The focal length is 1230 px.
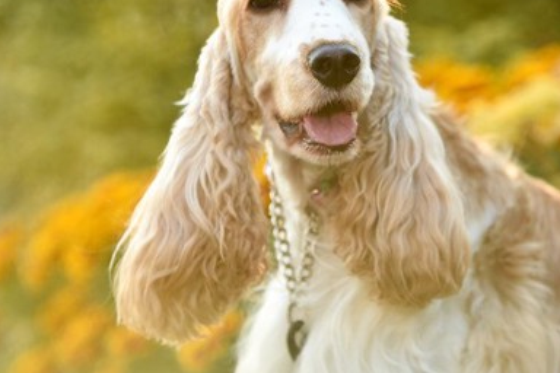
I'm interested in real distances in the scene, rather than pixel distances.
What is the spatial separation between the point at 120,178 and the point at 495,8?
2865 millimetres

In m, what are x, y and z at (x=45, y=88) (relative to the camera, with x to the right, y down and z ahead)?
(-1.35, -0.57, 7.17)

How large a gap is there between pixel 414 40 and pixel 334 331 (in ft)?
12.3

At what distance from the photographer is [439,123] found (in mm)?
3480

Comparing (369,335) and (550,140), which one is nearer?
(369,335)

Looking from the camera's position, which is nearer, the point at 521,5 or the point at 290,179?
the point at 290,179

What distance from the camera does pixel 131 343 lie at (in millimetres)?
5096

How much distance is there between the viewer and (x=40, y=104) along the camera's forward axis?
7.45m

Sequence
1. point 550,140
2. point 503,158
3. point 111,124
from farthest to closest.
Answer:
point 111,124 > point 550,140 > point 503,158

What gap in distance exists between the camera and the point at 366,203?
3.24 m

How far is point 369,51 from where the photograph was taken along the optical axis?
3.18m

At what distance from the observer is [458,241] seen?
314 cm

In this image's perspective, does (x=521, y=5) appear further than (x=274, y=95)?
Yes

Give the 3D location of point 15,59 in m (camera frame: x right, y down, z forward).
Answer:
(-1.60, -0.78, 7.55)

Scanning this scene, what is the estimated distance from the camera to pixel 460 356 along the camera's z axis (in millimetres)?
3288

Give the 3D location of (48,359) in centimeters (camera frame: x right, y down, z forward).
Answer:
(-104, 78, 568)

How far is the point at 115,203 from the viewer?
5.27 metres

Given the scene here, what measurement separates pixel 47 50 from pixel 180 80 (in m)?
0.97

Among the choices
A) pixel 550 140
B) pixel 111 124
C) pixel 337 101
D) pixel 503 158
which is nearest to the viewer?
pixel 337 101

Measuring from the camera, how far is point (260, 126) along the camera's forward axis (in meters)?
3.38

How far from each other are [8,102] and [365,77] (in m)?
5.79

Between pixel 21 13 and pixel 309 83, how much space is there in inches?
195

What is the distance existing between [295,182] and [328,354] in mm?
473
